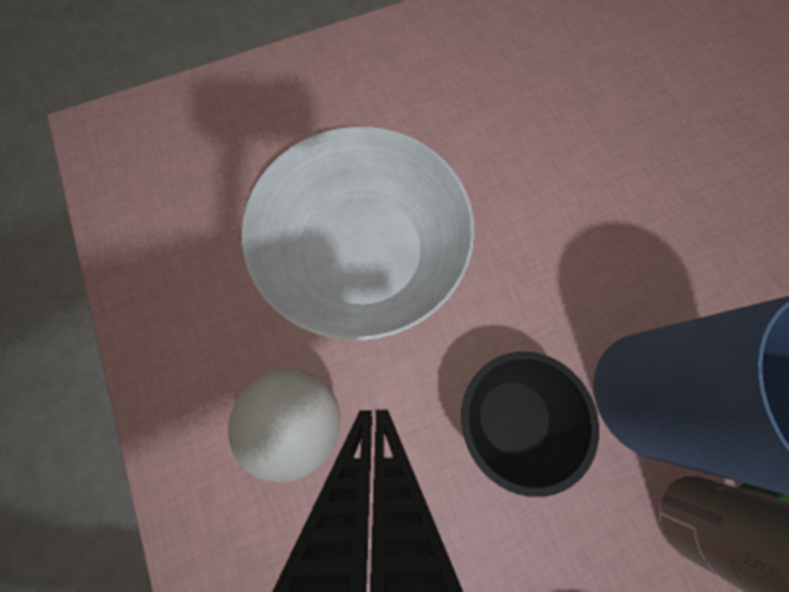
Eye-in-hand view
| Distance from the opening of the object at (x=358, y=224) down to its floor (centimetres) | 4.3 centimetres |
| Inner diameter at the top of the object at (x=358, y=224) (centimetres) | 15.2 centimetres |
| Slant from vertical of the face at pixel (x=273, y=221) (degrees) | 36° |
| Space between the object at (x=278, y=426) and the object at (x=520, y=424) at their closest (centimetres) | 7.5 centimetres |
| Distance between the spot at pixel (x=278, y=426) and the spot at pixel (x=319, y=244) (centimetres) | 14.4 centimetres |
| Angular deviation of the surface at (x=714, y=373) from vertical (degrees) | 0° |
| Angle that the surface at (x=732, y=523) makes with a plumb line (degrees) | 0° |
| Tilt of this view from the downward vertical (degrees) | 15° |
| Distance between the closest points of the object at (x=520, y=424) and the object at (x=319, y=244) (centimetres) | 4.7 centimetres |
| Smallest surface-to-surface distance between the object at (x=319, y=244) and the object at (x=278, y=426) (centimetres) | 2.6 centimetres |
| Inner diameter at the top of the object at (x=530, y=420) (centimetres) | 7.6 centimetres |
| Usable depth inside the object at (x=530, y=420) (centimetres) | 2.9 centimetres |
